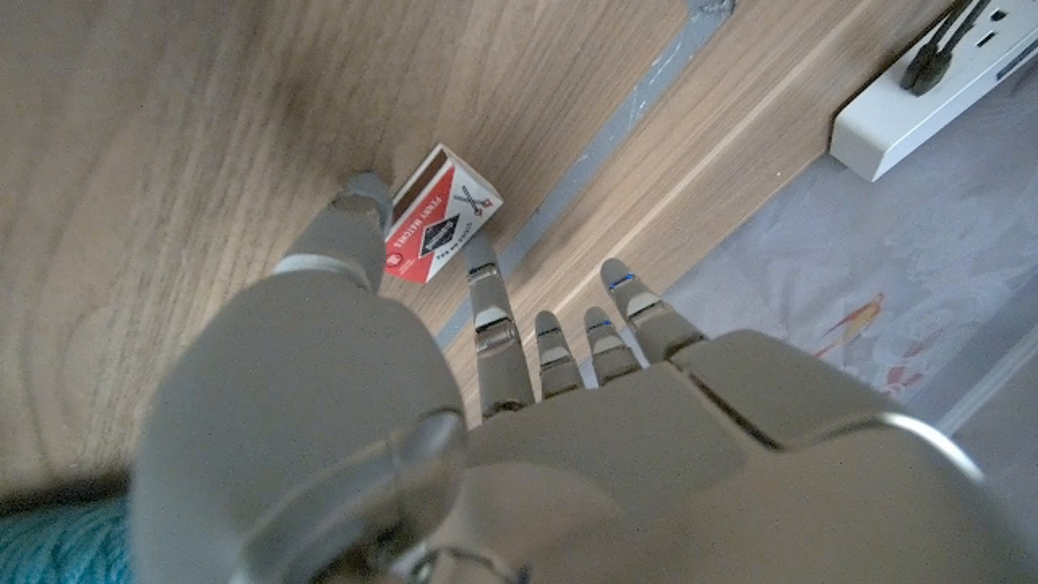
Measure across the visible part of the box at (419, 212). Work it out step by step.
Actual size ≈ 3.5 cm
Edges: (397, 194), (460, 245)
Size in pixels = √((460 - 397)² + (245 - 194)²) = 81 px
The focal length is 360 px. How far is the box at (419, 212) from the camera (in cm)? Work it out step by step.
Depth = focal length · actual size / size in pixels = 360 · 3.5 / 81 = 15.6 cm
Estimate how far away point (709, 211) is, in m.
0.311
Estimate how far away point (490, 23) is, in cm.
11.5
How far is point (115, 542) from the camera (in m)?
0.165
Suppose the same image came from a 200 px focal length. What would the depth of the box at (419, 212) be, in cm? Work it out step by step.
Depth = focal length · actual size / size in pixels = 200 · 3.5 / 81 = 8.6 cm
